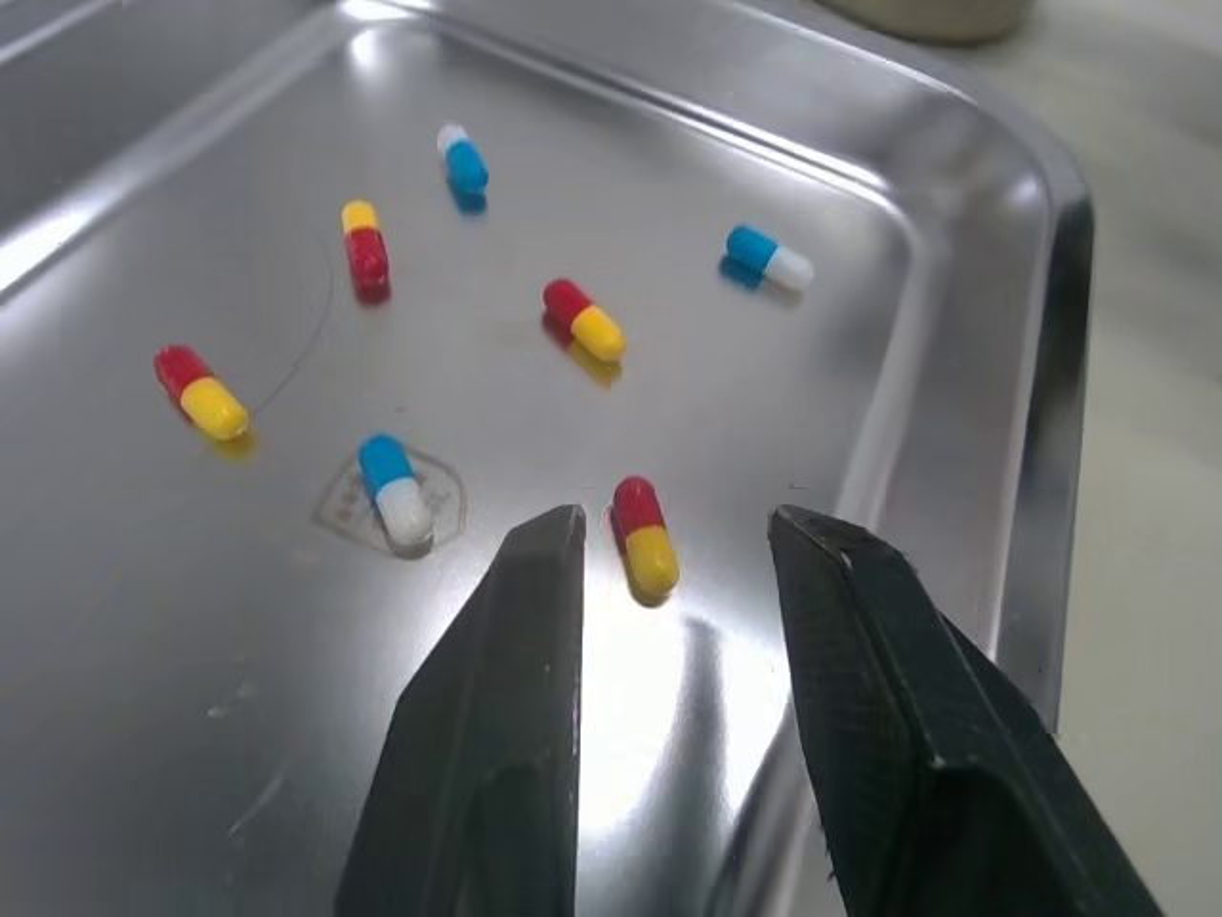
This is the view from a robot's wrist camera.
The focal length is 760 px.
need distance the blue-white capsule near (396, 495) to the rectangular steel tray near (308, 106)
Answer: 112 mm
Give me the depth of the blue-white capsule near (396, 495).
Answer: 119 mm
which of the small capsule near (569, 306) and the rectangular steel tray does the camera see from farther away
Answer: The rectangular steel tray
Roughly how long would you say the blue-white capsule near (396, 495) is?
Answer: 20 mm
